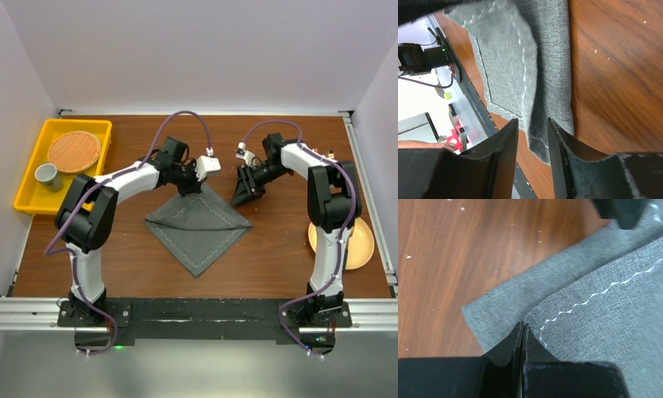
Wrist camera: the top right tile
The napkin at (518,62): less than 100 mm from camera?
No
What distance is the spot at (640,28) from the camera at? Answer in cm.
Roughly 9.9 cm
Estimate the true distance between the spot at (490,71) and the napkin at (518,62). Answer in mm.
Roughly 122 mm
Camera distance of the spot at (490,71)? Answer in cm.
Roughly 30.5 cm
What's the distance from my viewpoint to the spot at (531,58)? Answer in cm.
Roughly 17.6 cm
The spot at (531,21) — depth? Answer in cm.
Roughly 16.4 cm
